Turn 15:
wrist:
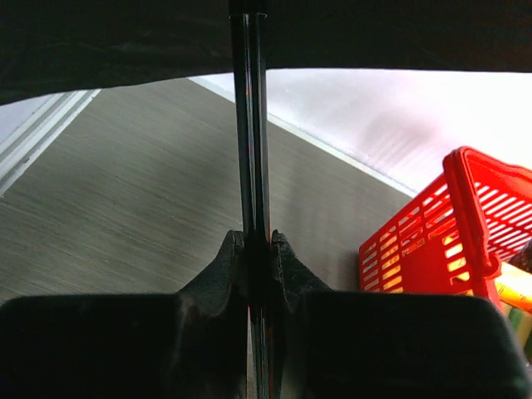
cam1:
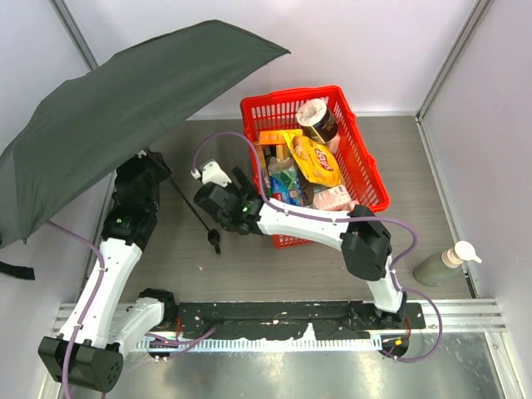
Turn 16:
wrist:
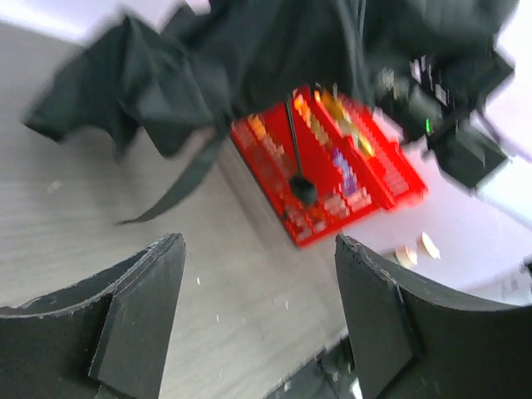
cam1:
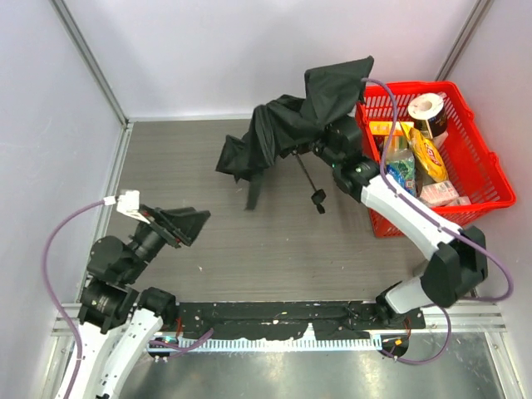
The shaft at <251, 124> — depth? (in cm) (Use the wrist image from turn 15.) 10 centimetres
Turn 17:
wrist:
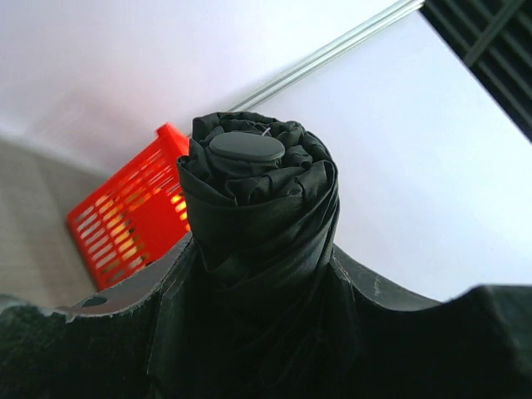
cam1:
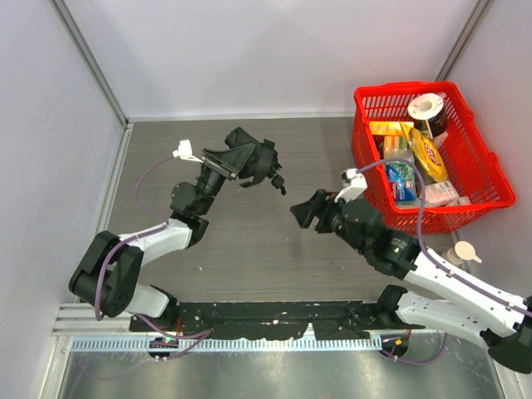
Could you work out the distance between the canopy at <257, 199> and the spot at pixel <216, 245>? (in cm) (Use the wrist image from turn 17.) 2 centimetres
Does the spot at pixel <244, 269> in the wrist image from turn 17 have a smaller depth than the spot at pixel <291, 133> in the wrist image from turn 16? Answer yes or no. yes
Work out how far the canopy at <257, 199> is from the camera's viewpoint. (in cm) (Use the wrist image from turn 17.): 9 centimetres
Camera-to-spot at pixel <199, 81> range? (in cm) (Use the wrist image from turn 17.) 71 centimetres
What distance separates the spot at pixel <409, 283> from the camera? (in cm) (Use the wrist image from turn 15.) 40 centimetres
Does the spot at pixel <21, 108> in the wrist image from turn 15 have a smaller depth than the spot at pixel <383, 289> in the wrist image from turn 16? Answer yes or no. no
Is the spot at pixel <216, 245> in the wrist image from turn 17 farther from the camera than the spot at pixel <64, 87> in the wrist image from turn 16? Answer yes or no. no
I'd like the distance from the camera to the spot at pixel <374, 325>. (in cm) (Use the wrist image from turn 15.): 3 centimetres
